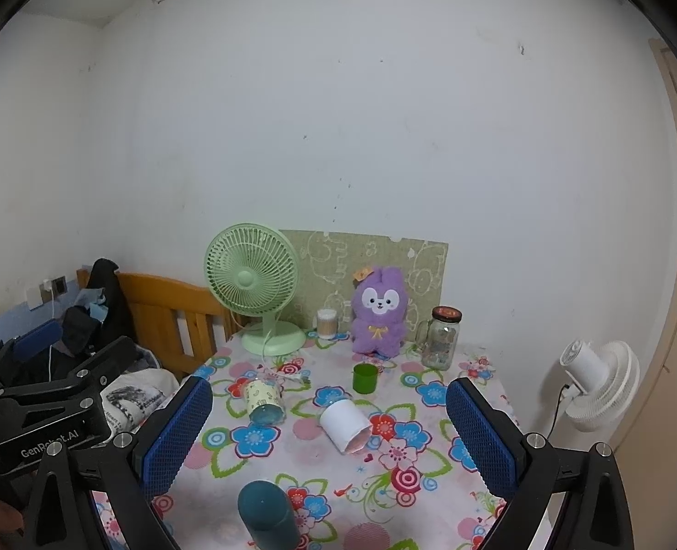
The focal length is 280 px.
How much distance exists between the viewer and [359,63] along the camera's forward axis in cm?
60.5

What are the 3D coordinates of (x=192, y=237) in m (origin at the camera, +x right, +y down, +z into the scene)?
(-0.463, -0.128, 0.812)

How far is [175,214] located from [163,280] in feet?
0.752

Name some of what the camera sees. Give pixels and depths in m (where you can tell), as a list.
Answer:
- white fan (599, 384)
- green desk fan (257, 288): 0.580 m
- pale patterned cup (264, 402): 0.417 m
- white cup (345, 425): 0.381 m
- floral table (404, 471): 0.347 m
- swab jar (327, 324): 0.755 m

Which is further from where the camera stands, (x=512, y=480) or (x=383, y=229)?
(x=383, y=229)

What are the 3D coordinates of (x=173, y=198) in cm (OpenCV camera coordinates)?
(-53.5, -26.2, 79.0)

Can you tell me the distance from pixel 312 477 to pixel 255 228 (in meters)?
0.471

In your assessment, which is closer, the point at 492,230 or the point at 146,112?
the point at 492,230

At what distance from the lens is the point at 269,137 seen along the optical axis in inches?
27.51

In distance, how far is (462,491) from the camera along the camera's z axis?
0.296 metres

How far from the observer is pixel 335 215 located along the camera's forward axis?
72.7 centimetres

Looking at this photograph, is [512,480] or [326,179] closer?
[512,480]

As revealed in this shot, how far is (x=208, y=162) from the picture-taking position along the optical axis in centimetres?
74.3

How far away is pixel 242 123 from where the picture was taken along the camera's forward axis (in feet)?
2.291

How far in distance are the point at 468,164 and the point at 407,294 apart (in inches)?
15.26

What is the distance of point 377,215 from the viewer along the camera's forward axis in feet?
2.327

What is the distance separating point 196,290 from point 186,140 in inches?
19.29

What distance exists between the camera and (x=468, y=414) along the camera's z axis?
0.086 metres
